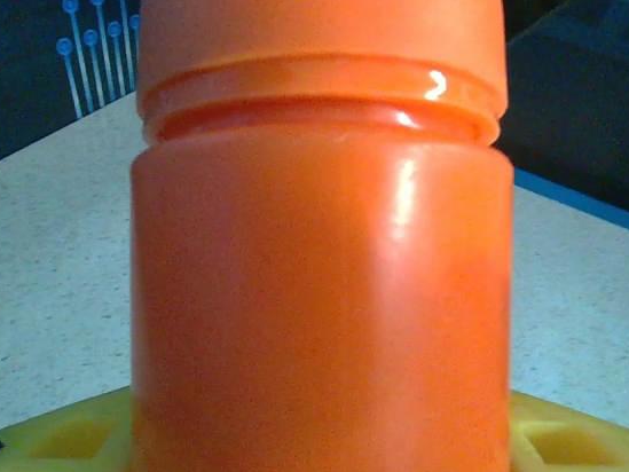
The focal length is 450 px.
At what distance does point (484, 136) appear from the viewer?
61 mm

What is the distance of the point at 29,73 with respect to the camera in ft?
1.460

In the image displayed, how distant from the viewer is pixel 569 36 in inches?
20.85

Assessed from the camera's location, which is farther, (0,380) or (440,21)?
(0,380)

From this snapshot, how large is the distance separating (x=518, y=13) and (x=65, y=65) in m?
0.497

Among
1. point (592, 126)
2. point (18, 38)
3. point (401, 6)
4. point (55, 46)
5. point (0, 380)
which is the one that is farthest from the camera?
point (592, 126)

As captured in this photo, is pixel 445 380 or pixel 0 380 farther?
pixel 0 380

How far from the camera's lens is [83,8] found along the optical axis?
472 millimetres

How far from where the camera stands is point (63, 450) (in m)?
0.065

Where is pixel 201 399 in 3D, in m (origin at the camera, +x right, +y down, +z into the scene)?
(-0.013, 0.019, 0.050)

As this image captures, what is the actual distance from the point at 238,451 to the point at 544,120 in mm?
657

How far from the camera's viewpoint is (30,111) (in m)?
0.463

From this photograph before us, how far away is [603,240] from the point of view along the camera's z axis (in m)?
0.547

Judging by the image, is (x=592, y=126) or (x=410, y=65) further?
(x=592, y=126)

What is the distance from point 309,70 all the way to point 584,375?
44.3 centimetres

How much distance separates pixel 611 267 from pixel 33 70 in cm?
66.3

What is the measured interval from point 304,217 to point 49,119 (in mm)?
544

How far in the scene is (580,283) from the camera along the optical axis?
0.480m

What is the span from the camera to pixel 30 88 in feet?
1.487

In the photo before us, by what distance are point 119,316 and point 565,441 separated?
0.346 metres

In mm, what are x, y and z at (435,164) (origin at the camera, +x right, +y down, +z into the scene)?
(14, -8, 50)

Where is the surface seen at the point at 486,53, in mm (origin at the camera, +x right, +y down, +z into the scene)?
(22, -23, 56)

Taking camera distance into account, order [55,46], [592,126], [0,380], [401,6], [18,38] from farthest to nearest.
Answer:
[592,126] > [55,46] > [18,38] > [0,380] > [401,6]
